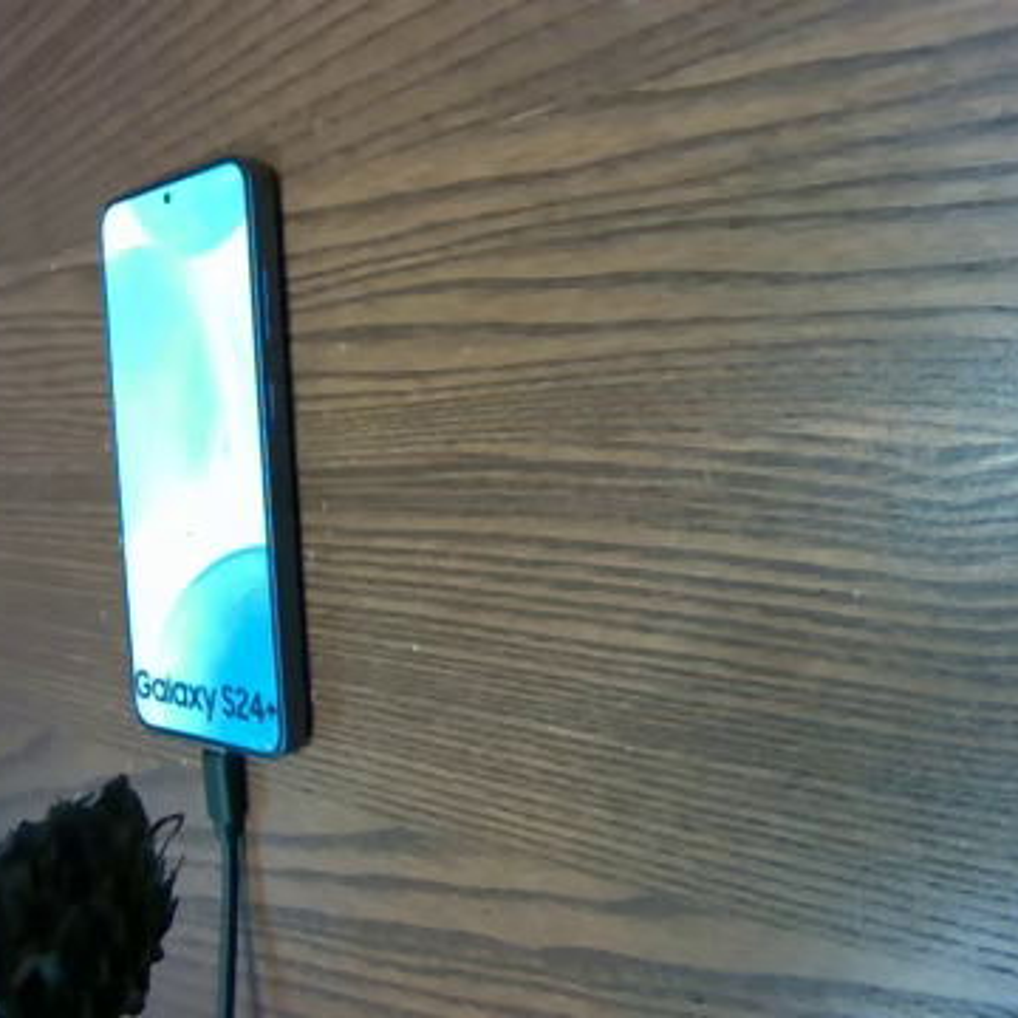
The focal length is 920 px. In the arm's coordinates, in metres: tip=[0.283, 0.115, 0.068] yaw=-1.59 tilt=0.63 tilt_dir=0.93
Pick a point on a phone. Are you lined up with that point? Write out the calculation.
Phone: at (190, 230)
Spot straight below the gripper: (862, 674)
Offset right in the image ≈ -0.183 m
Offset up in the image ≈ 0.096 m
Image right, in the arm's axes = (cos(yaw), sin(yaw)) = (cos(-1.59), sin(-1.59)) = (-0.019, -1.000)
Image up, in the arm's axes = (-sin(yaw), cos(yaw)) = (1.000, -0.019)
Move = offset right · image right + offset up · image up = -0.183 · (-0.019, -1.000) + 0.096 · (1.000, -0.019) = (0.099, 0.181) m
Goal = tip + move = (0.283, 0.115) + (0.099, 0.181) = (0.382, 0.296) m
Length of the move = √(0.099² + 0.181²) = 0.206 m
Lined up (within 0.02 m)? 0.206 ≥ 0.02, so no
